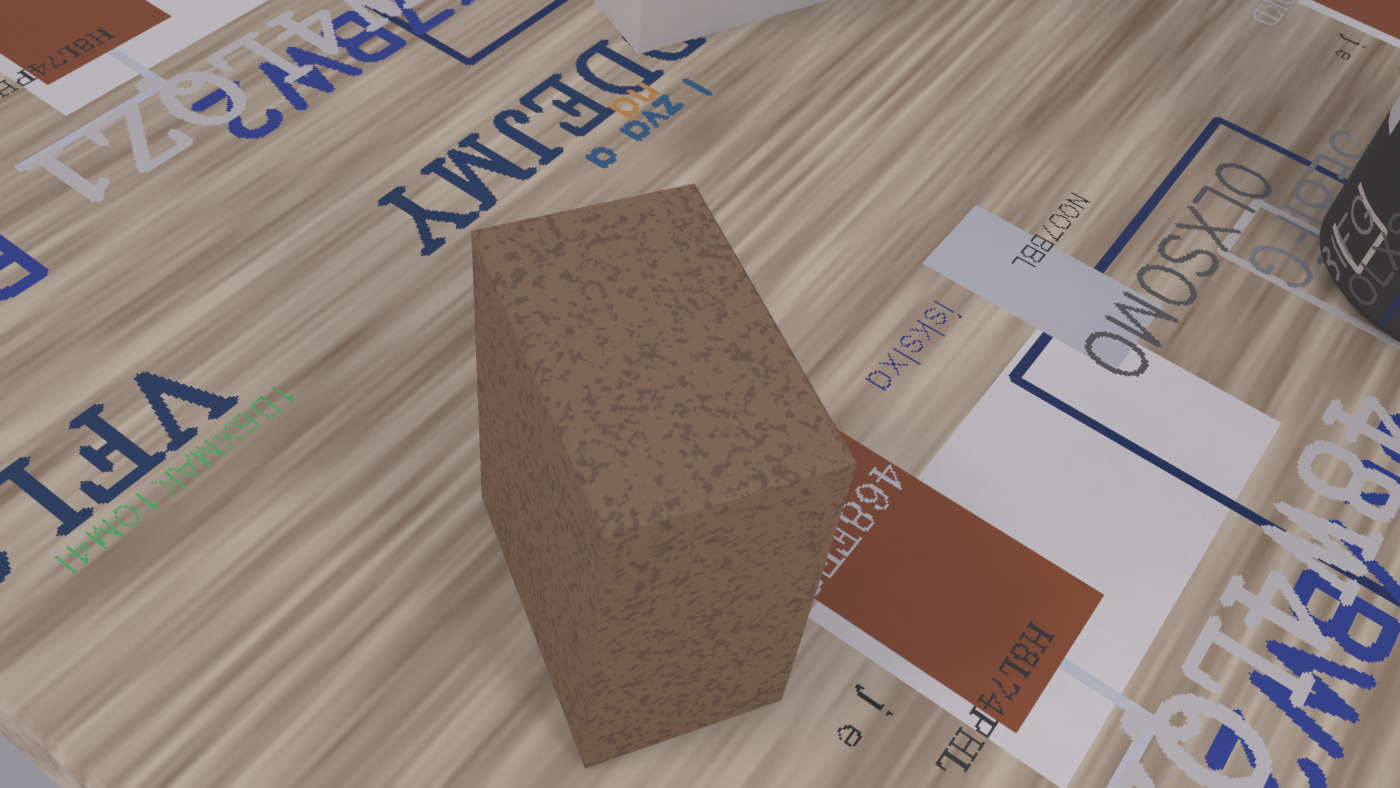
Pixel <180, 475> vs pixel <648, 487>: how much deeper into the scene is the first, in centimeters?
=> The range offset of pixel <180, 475> beyond pixel <648, 487> is 9.0 centimetres.
Compute the depth of the box at pixel <649, 465> in camera coordinates. I need it in centimeters.
=> From where the picture was taken, the box at pixel <649, 465> is about 20.8 centimetres away.
Looking at this photo, what's the depth of pixel <533, 604>, in centimeters?
=> The distance between the lens and pixel <533, 604> is 27.1 centimetres.
